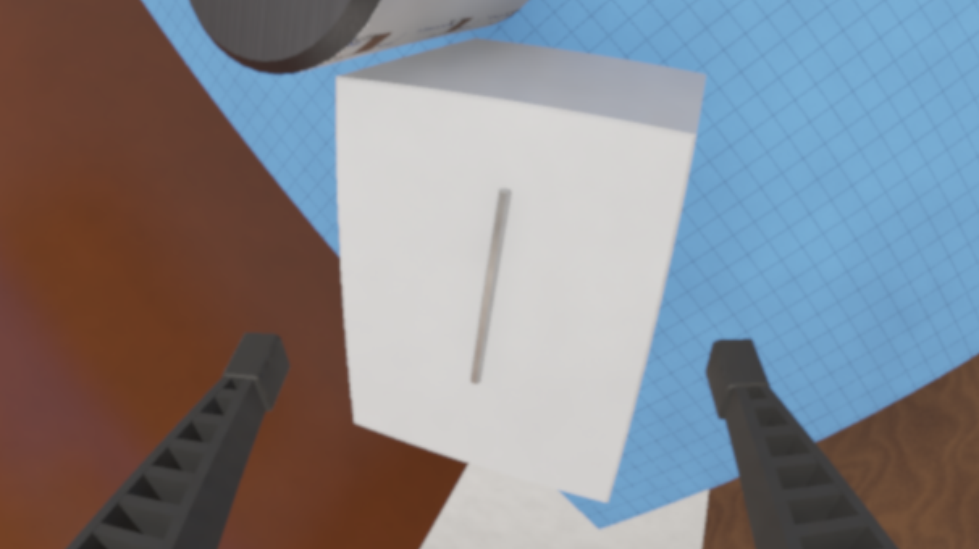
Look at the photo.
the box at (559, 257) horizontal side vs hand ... Right.
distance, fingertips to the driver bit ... 25 mm.
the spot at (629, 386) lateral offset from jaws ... Right by 35 mm.
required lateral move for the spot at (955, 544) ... Right.
